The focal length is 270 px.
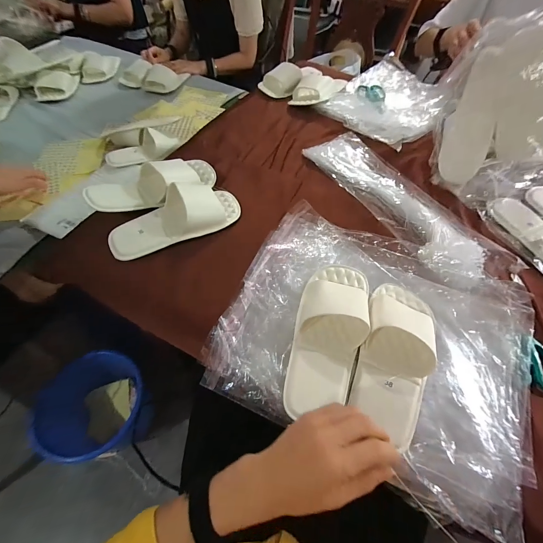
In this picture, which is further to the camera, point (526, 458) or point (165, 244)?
point (165, 244)

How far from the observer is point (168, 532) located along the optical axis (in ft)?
0.883

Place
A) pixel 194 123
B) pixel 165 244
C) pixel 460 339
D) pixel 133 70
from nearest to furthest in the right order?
1. pixel 460 339
2. pixel 165 244
3. pixel 194 123
4. pixel 133 70

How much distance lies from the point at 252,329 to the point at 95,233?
0.319 m

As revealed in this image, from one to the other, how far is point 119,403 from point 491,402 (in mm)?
998

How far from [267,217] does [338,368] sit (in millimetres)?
305

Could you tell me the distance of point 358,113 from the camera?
0.748 m

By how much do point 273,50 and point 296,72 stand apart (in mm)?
731

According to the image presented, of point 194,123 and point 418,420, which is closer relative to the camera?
point 418,420

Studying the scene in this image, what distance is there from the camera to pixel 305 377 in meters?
0.359

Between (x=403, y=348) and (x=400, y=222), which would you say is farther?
(x=400, y=222)

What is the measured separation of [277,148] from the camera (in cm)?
66.4

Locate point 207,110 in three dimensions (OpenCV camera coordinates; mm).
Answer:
(-217, -541, 932)

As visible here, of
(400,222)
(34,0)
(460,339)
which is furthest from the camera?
(34,0)

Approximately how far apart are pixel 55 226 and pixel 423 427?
748mm

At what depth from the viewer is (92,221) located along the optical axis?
473 mm

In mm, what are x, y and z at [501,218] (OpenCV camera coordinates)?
(461, -106, 559)

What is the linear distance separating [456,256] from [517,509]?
12.93 inches

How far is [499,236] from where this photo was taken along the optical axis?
0.539 metres

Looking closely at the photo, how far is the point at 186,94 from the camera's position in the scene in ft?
3.214

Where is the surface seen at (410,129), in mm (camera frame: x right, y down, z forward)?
(334, -342, 674)

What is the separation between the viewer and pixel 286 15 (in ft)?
4.109

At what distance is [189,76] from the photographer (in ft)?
3.367
